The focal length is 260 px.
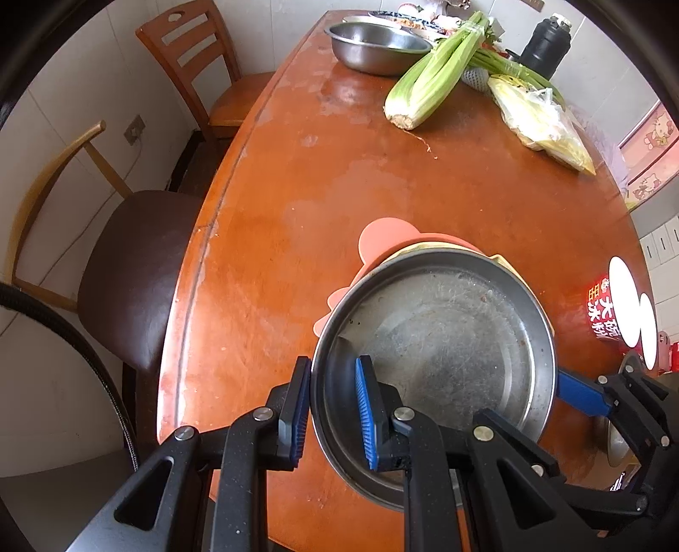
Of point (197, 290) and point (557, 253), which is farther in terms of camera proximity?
point (557, 253)

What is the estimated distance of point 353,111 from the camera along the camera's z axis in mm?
249

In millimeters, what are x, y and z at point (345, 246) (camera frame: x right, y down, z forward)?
(6, -38, 198)

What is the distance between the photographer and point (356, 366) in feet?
0.38

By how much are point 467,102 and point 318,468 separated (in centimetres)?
49.2

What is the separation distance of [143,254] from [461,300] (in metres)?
0.65

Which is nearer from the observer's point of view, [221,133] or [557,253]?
[557,253]

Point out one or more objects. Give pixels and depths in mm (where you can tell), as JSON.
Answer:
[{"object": "bagged vegetable", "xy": [539, 119]}, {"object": "steel bowl", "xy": [377, 44]}, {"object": "pink plate", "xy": [382, 242], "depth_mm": 170}, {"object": "brown table", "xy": [339, 169], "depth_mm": 219}, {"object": "black flask", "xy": [547, 40]}, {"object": "round steel plate", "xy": [446, 335], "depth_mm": 131}]

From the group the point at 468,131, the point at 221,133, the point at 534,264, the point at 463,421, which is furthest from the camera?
the point at 221,133

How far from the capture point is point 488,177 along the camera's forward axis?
235 mm

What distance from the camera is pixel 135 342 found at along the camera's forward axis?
17.57 inches

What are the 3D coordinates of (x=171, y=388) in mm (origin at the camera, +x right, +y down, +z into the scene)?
(-124, 69, 159)

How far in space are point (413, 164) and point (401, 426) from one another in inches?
9.41

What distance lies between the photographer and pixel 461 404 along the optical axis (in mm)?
123

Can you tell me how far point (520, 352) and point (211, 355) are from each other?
20.4 centimetres

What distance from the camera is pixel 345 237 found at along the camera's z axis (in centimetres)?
20.0

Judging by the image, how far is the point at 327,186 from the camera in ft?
0.70

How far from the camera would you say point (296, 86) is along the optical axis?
0.26m
